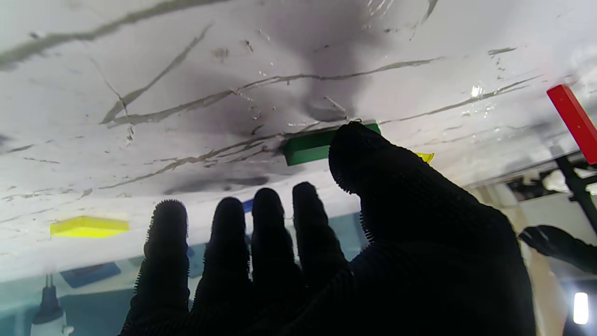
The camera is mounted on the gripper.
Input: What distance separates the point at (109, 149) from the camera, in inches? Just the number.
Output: 3.4
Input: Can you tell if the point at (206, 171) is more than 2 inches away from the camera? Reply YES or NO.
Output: YES
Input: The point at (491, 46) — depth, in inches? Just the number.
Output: 3.3
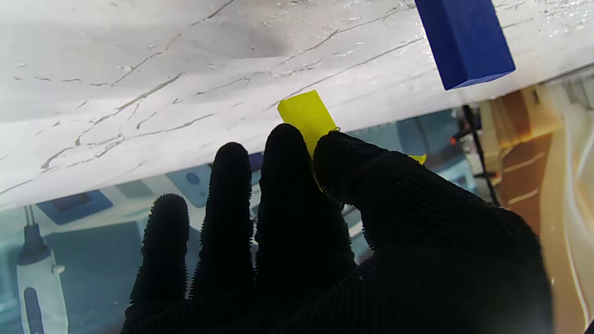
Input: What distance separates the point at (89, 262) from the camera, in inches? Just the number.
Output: 15.8
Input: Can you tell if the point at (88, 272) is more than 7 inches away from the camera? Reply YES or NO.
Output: YES
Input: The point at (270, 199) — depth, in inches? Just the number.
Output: 3.9
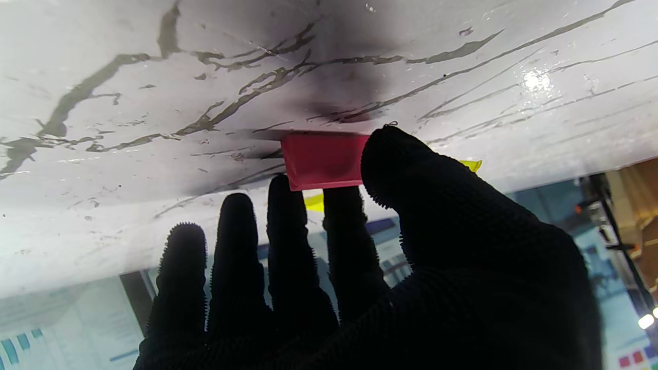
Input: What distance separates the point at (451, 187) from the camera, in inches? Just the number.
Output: 2.6
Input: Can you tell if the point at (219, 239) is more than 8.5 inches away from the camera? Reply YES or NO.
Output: NO
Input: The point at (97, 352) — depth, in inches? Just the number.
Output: 19.2
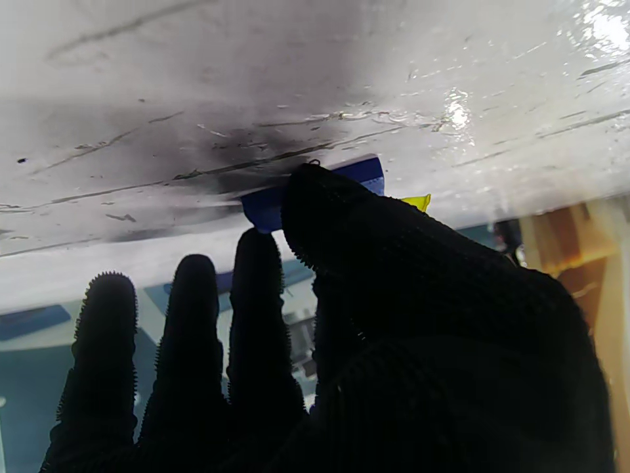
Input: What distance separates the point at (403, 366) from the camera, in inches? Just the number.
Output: 1.8
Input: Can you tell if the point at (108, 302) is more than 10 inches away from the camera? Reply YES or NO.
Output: NO
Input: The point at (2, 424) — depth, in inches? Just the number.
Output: 14.3
